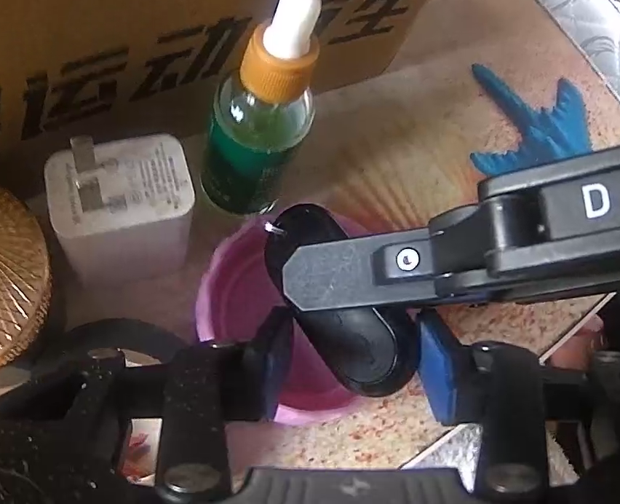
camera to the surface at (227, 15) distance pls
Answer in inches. 6.3 in
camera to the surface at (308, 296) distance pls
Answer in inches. 5.7 in
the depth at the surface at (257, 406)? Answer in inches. 4.0 in
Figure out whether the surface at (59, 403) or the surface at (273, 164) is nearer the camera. The surface at (59, 403)
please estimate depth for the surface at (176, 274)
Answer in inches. 8.0 in
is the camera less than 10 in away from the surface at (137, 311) Yes
